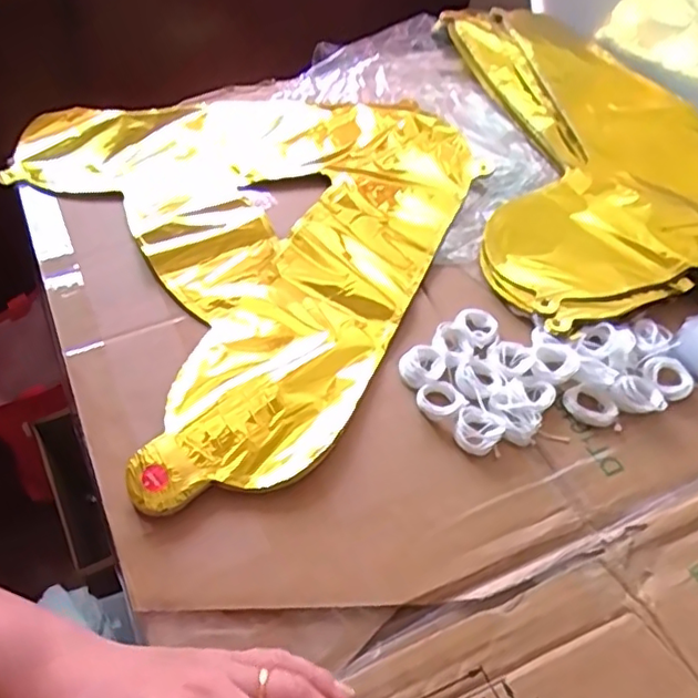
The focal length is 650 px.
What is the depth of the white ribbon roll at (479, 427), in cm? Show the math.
Edge pixels: (456, 419), (502, 437)
Physical span ≈ 2.9 cm
Apparent span = √((502 − 456)² + (437 − 419)²) = 49 px
Distance from the camera = focal length × physical span ÷ apparent span = 650 × 2.9 ÷ 49 = 38.5 cm
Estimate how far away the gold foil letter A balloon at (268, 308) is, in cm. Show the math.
Edge pixels: (0, 176), (478, 176)
Physical span ≈ 37.0 cm
Apparent span = 478 − 0 = 478 px
Distance from the camera = focal length × physical span ÷ apparent span = 650 × 37.0 ÷ 478 = 50.3 cm
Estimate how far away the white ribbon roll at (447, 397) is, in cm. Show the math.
Edge pixels: (425, 384), (453, 415)
Physical span ≈ 2.6 cm
Apparent span = √((453 − 425)² + (415 − 384)²) = 42 px
Distance from the camera = focal length × physical span ÷ apparent span = 650 × 2.6 ÷ 42 = 40.2 cm
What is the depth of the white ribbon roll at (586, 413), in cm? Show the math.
Edge pixels: (562, 394), (617, 417)
Physical span ≈ 3.6 cm
Apparent span = √((617 − 562)² + (417 − 394)²) = 60 px
Distance from the camera = focal length × physical span ÷ apparent span = 650 × 3.6 ÷ 60 = 39.0 cm
